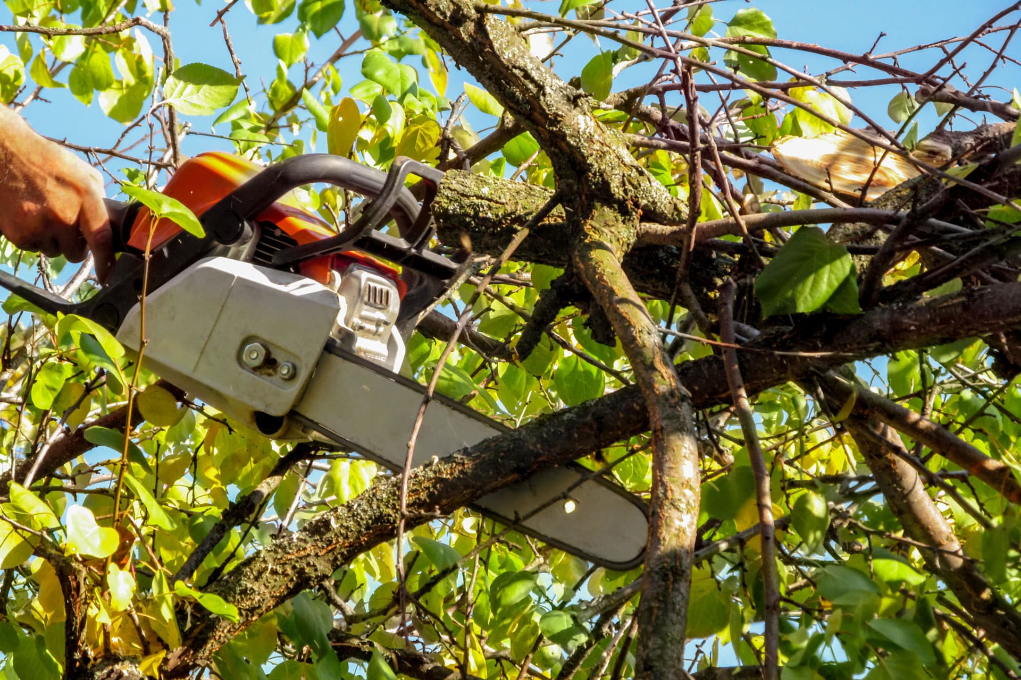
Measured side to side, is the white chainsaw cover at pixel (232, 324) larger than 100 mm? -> yes
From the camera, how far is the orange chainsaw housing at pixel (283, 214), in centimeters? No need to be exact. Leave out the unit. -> 137
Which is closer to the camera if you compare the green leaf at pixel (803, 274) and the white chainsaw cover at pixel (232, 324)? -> green leaf
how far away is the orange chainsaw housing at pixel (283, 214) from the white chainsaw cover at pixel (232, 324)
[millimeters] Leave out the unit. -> 143
